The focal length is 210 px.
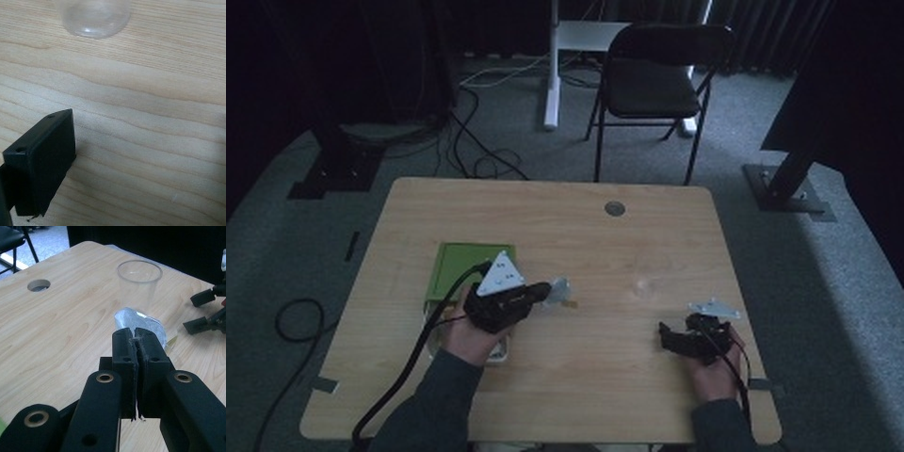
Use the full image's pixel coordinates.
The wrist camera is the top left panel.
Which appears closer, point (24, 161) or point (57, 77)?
point (24, 161)

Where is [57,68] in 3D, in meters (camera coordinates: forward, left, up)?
(0.130, 0.034, 0.027)

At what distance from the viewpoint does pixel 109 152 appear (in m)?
0.102

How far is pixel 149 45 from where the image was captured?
0.132 metres

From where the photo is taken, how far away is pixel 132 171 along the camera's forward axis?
97 millimetres

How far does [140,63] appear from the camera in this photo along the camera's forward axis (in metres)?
0.126

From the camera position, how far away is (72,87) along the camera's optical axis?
0.401 feet

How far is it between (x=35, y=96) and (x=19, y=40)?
0.157 ft

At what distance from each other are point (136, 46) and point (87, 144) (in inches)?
2.82

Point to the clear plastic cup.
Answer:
(93, 16)

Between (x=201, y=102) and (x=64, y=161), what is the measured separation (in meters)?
0.078

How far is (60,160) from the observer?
0.256 ft

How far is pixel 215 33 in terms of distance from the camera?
13.3cm

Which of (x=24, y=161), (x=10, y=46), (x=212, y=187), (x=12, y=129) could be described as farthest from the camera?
(x=10, y=46)

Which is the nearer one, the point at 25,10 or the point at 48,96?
the point at 48,96

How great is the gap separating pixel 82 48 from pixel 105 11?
35 millimetres

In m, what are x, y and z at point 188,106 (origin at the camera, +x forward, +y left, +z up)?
(0.110, -0.042, 0.003)

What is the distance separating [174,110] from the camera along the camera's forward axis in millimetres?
110
